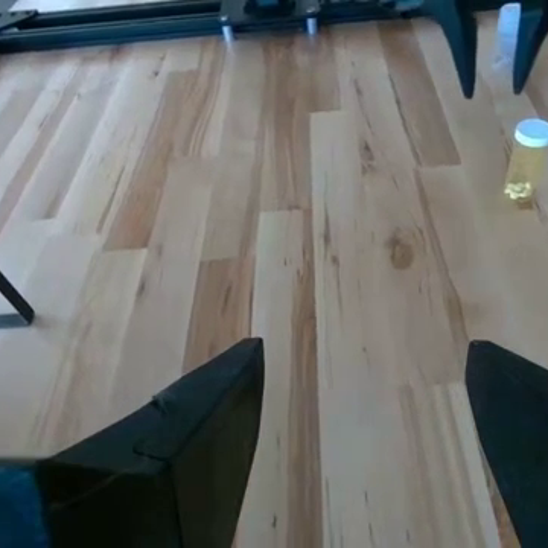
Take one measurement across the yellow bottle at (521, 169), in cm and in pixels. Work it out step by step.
Physical span ~ 6.6 cm
Edge pixels: (511, 198), (540, 119)
Span in pixels = sqrt((540 - 511)**2 + (198 - 119)**2) = 84 px
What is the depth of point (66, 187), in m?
0.451
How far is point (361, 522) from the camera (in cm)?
25.5
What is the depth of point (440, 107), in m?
0.494
